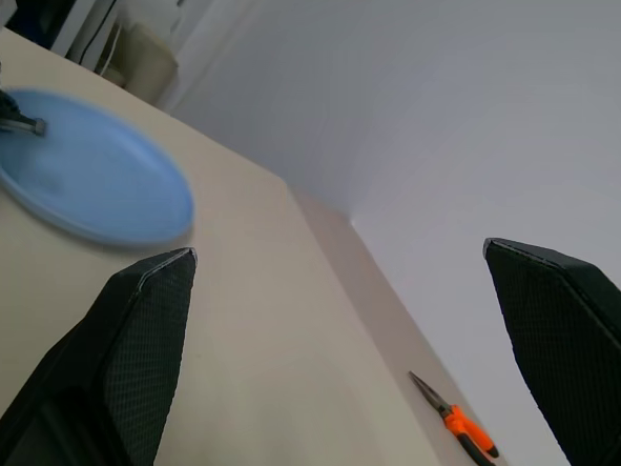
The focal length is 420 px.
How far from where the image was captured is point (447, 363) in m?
0.66

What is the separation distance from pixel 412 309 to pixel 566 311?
2.235ft

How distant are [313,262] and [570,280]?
558 mm

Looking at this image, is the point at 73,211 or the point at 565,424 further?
the point at 73,211

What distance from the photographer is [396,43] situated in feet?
2.88

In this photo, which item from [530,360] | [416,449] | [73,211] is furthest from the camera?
[416,449]

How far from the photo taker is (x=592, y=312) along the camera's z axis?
0.216 feet

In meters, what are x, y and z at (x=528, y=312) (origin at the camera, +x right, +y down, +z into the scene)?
(0.043, 0.016, 0.082)

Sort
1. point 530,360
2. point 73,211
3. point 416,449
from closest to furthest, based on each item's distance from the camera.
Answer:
point 530,360
point 73,211
point 416,449

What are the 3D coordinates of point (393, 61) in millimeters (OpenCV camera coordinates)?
(174, -361, 876)

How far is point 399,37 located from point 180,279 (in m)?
0.92

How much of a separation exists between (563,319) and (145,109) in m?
0.61

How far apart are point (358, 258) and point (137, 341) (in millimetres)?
737

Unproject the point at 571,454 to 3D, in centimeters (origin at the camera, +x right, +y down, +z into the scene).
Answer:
(4.4, 3.8, 7.1)

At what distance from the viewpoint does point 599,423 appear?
2.52 inches

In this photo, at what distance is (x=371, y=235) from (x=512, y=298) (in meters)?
0.74

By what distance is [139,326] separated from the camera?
0.07 metres

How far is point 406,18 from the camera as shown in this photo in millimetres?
880

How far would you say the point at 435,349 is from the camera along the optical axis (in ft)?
2.23

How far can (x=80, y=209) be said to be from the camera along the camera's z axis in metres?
0.33

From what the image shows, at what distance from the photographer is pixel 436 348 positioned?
679mm

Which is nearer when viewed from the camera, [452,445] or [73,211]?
[73,211]
